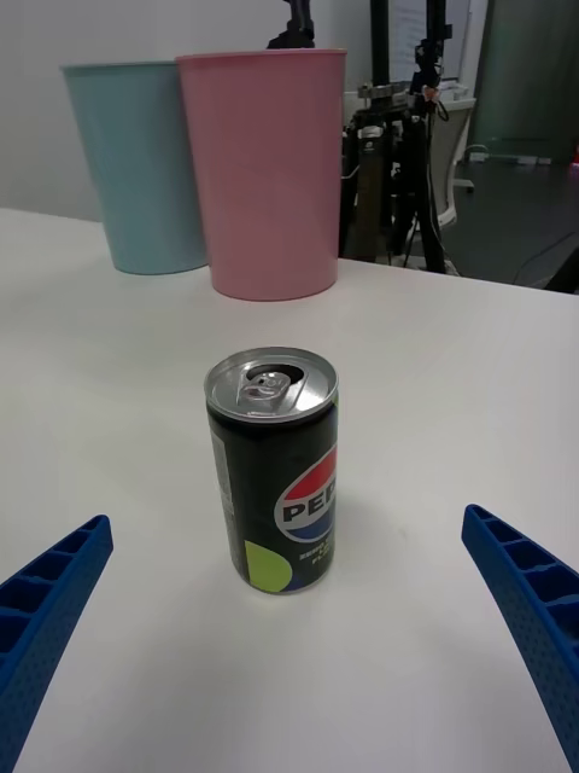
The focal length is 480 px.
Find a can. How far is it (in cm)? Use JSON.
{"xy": [274, 470], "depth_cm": 17.3}
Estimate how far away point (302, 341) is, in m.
0.42
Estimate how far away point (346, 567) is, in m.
0.23
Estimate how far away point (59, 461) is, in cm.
30.0
